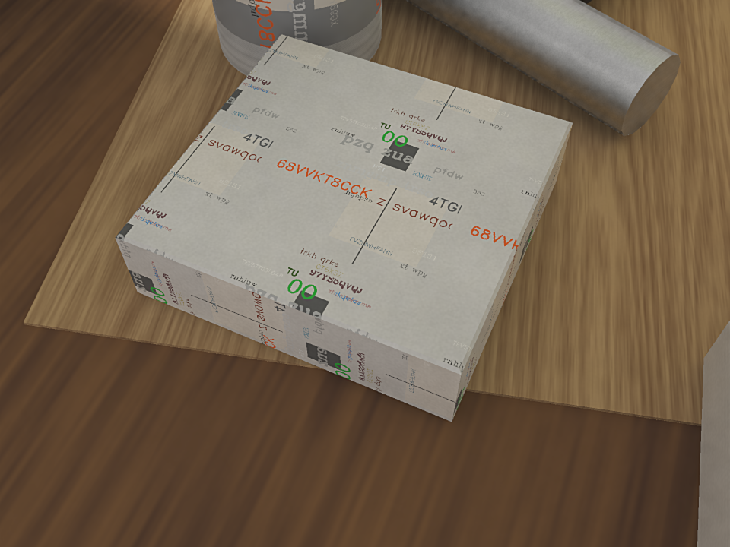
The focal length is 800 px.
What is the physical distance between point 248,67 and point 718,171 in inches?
5.83

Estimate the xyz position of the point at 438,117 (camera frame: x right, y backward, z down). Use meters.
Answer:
(0.020, -0.215, -0.042)

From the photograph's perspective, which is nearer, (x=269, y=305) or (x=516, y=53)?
(x=269, y=305)

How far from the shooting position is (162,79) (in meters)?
0.261

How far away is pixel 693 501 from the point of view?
0.180 meters

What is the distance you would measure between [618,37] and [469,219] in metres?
0.082

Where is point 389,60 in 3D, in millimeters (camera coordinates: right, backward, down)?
(8, -266, -71)

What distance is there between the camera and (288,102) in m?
0.218

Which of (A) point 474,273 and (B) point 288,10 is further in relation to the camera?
(B) point 288,10

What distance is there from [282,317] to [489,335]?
54mm

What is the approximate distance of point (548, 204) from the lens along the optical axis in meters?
0.230

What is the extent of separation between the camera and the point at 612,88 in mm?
230

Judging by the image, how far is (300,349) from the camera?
19.5 centimetres

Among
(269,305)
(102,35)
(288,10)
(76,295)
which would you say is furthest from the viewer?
(102,35)

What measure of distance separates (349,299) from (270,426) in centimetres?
3.7

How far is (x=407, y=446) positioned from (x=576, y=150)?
109 millimetres

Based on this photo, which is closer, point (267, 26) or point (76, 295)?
point (76, 295)

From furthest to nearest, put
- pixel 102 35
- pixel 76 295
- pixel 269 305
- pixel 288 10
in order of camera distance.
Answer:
pixel 102 35
pixel 288 10
pixel 76 295
pixel 269 305

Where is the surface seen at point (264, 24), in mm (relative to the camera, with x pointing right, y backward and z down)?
(-30, -240, -75)

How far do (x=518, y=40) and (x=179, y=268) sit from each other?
12.8cm

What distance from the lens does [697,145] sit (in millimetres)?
243

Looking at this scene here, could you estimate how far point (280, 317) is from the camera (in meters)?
0.187

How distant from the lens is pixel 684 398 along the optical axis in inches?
7.64
